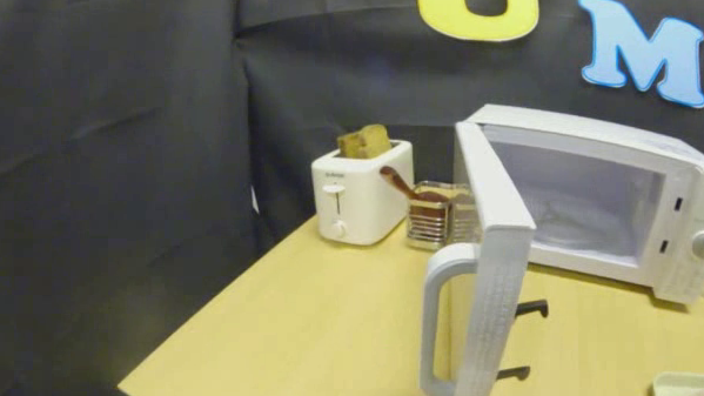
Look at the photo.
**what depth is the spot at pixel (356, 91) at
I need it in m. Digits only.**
0.989

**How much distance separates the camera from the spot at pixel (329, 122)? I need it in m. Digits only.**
1.041

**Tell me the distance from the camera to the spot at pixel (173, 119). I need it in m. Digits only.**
0.829

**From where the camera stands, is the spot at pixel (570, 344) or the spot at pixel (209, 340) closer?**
spot at pixel (570, 344)

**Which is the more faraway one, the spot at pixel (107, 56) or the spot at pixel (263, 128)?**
spot at pixel (263, 128)

